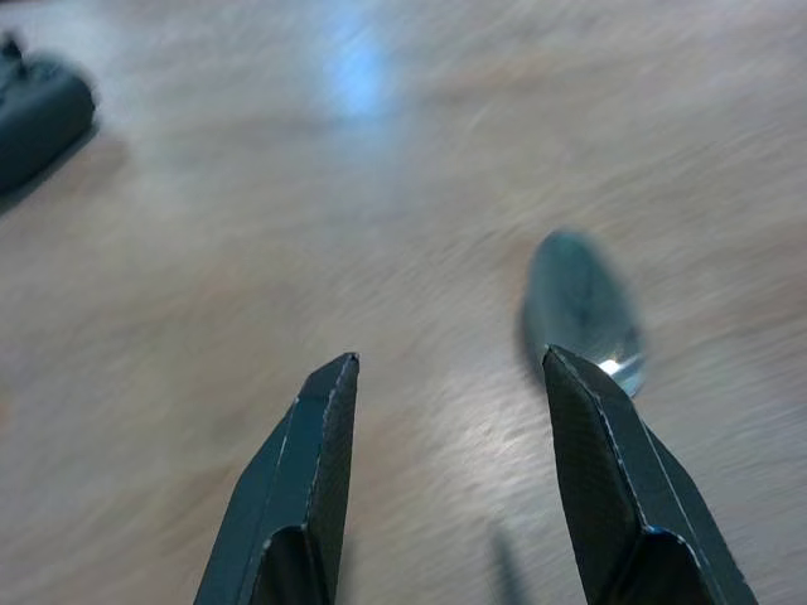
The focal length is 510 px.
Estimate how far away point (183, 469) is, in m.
0.157
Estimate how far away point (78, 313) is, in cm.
19.7
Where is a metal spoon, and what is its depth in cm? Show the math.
Pixel: (578, 309)
Edge pixels: (526, 300), (636, 320)
Size in the image = sqrt((636 - 526)**2 + (320 - 300)**2) = 112 px
Physical size ~ 3.8 cm
Depth = focal length * physical size / size in the image = 510 * 3.8 / 112 = 17.3 cm
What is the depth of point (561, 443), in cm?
9.3
